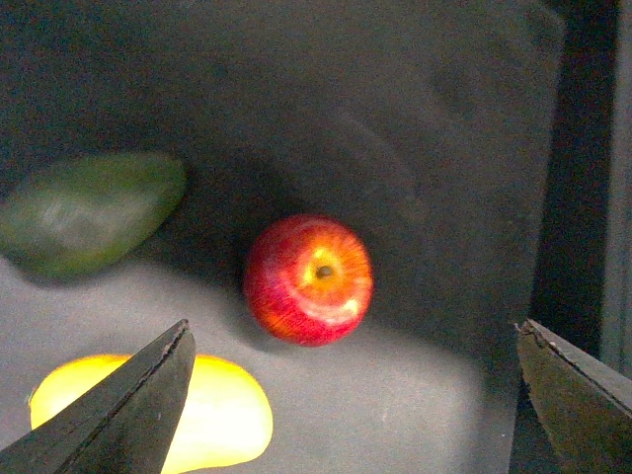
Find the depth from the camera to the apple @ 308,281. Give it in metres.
0.219

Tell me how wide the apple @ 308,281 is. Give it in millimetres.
77

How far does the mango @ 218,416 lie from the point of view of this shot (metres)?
0.200

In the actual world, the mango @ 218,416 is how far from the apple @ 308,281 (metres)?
0.083

